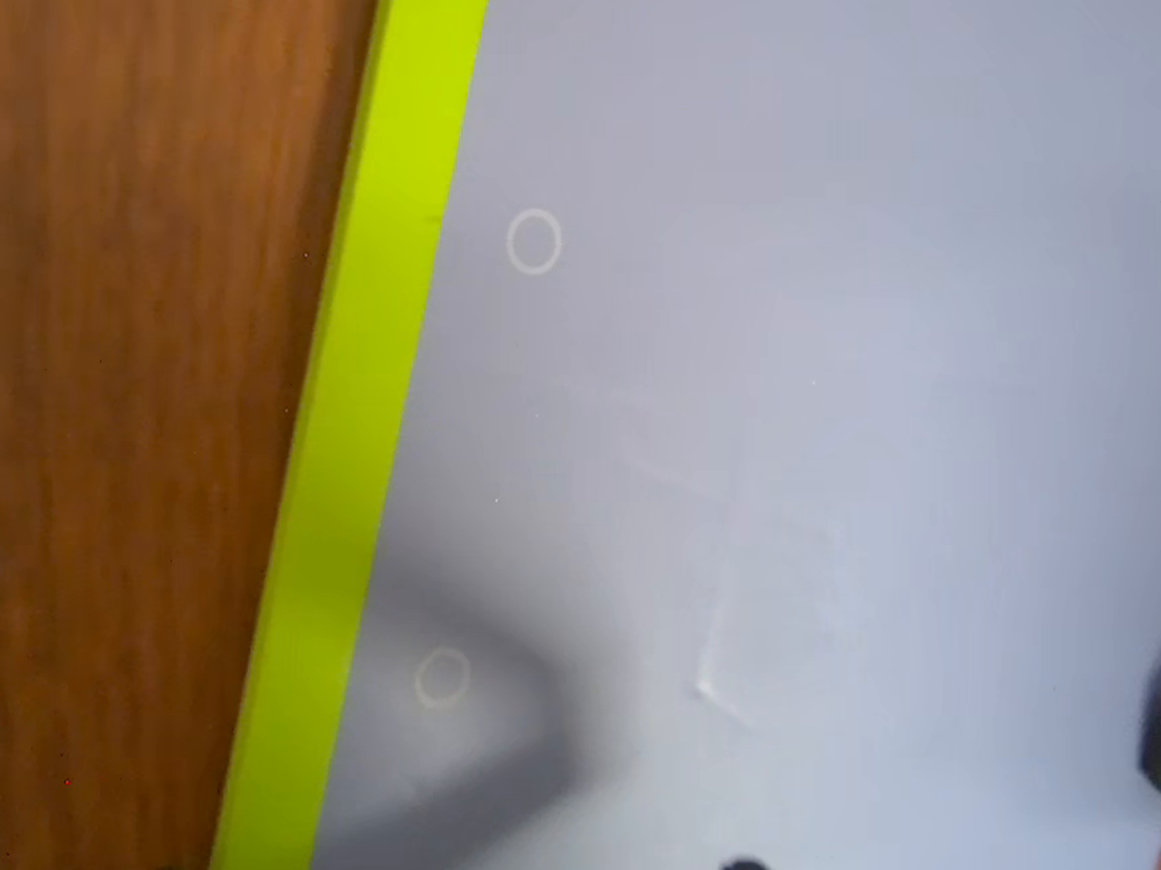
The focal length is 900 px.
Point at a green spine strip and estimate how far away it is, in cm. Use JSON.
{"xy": [381, 283], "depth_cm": 9.8}
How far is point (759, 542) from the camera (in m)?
0.117
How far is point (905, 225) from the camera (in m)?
0.116
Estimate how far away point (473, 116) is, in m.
0.098
